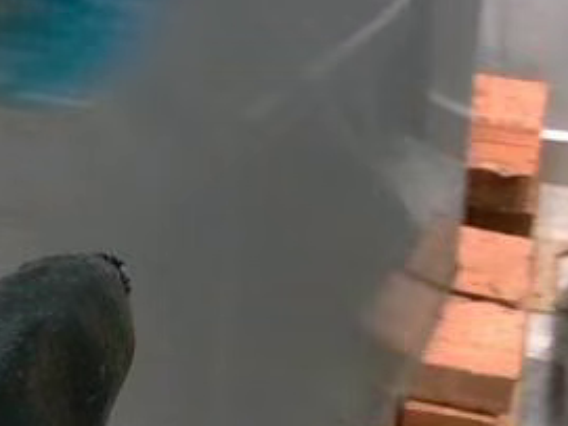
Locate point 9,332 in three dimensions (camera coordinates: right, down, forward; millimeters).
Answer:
(-24, 10, 74)

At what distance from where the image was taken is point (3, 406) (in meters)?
0.067

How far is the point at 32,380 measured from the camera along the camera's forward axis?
0.237ft

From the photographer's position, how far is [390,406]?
2.591 ft

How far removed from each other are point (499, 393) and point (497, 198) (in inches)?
10.12

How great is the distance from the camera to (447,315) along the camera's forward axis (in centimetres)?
79.8

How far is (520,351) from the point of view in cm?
76.4

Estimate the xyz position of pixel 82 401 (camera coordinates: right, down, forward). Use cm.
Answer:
(-2.0, 1.9, 8.6)

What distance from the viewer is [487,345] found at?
772 millimetres

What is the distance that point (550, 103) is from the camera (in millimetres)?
1105

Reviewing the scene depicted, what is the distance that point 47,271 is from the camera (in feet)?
0.296

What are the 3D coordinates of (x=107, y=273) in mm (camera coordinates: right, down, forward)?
(-20, 7, 98)

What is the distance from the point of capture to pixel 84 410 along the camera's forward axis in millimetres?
86
